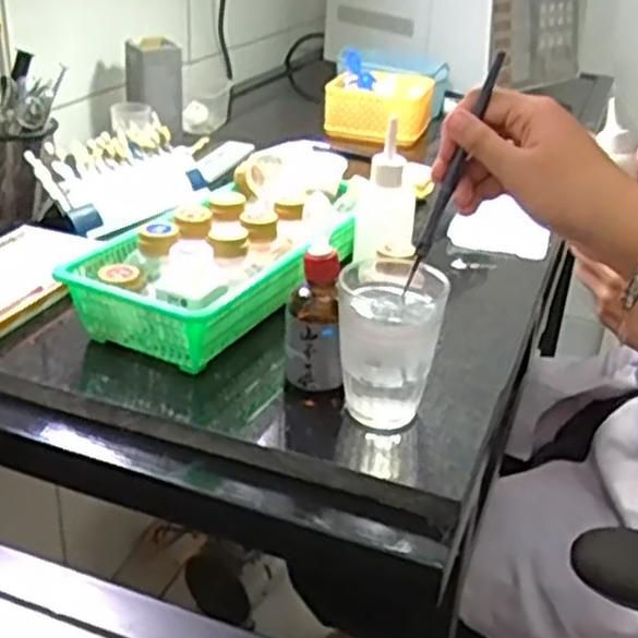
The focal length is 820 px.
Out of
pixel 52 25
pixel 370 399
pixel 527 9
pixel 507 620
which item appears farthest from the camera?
pixel 527 9

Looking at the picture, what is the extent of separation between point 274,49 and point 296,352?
3.699 feet

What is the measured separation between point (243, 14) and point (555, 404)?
1.100 meters

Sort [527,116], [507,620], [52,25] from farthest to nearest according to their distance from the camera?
[52,25] > [507,620] > [527,116]

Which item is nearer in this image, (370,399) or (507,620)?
(370,399)

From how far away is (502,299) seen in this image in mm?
706

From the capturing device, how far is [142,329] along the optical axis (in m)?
0.569

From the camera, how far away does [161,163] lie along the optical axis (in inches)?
32.67

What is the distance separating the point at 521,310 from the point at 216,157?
1.434 feet

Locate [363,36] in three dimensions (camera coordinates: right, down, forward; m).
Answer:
(0.078, -0.490, 1.412)

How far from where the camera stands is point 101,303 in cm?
56.5

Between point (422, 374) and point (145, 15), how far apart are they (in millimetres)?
785

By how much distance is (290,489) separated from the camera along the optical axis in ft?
1.686

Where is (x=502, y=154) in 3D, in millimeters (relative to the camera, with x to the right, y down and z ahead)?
(101, -91, 451)

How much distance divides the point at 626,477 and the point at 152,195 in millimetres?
527

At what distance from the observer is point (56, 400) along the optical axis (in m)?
0.553

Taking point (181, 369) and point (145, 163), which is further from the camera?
point (145, 163)

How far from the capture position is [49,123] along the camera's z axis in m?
0.795

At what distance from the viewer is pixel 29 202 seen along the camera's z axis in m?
0.781

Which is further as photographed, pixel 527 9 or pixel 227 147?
pixel 527 9

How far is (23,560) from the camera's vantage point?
1.656 feet

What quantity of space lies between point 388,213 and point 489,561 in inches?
13.59

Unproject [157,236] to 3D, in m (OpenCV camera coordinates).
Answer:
(-0.115, -0.059, 0.587)
